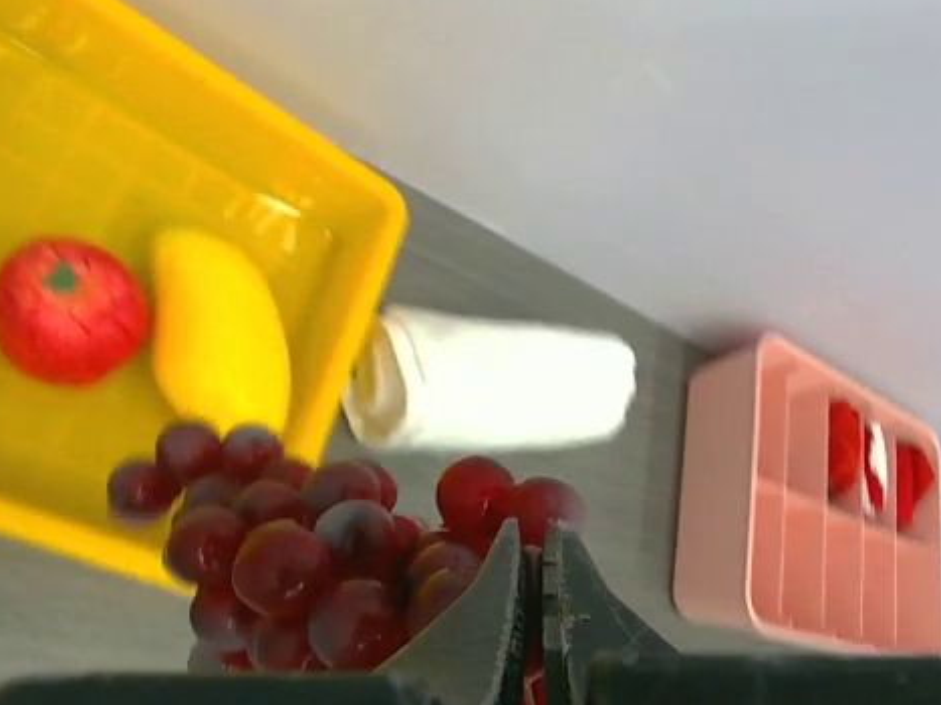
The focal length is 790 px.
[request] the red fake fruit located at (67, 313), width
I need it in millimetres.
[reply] Somewhere near 62mm.
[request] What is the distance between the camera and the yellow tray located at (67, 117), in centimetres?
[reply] Looks like 39.7cm.
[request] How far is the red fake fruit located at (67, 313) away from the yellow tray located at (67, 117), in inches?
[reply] Roughly 5.4in.
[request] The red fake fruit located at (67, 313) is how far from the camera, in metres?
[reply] The depth is 0.329m.
